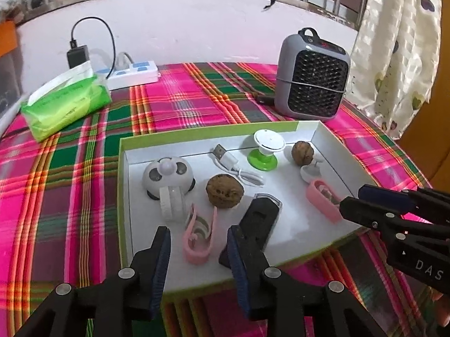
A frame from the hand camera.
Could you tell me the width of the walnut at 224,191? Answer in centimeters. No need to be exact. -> 3 centimeters
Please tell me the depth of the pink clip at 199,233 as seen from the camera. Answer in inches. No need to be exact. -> 6 inches
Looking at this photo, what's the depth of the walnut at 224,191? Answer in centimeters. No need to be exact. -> 17 centimeters
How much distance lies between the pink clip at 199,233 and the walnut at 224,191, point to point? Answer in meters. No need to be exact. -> 0.04 meters
